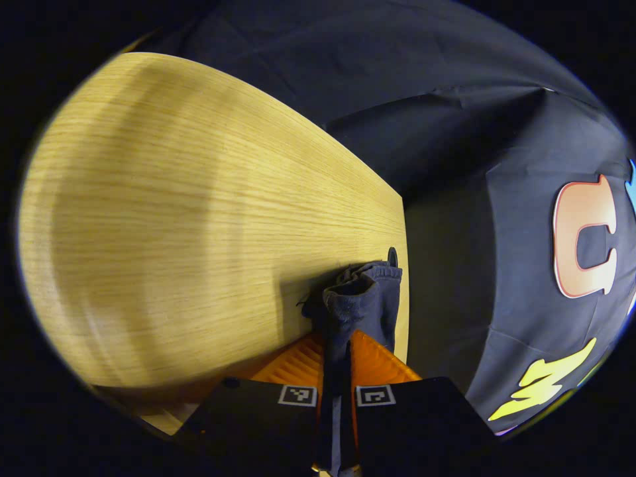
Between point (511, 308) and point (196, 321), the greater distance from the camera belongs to point (511, 308).
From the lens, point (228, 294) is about 8.6 centimeters away.
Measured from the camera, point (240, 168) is 9.8 centimeters away.
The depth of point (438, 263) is 35.8 centimeters.
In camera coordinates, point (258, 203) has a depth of 10.7 centimeters.
